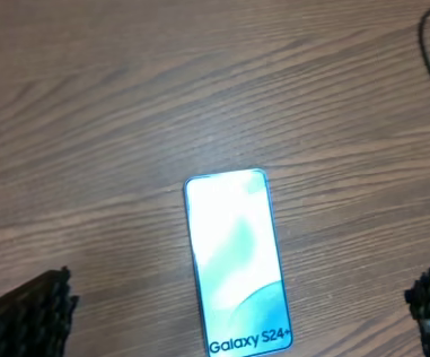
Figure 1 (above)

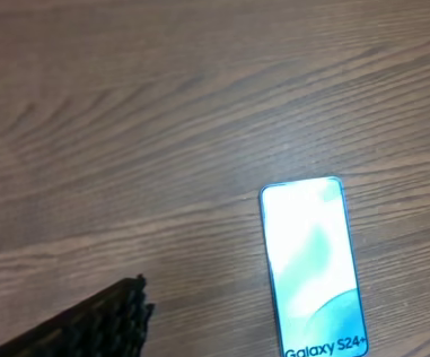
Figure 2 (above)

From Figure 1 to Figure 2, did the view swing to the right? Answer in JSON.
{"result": "no"}
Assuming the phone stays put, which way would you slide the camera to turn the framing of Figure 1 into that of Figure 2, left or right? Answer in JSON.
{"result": "left"}
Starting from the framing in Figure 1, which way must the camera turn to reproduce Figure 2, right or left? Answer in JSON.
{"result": "left"}
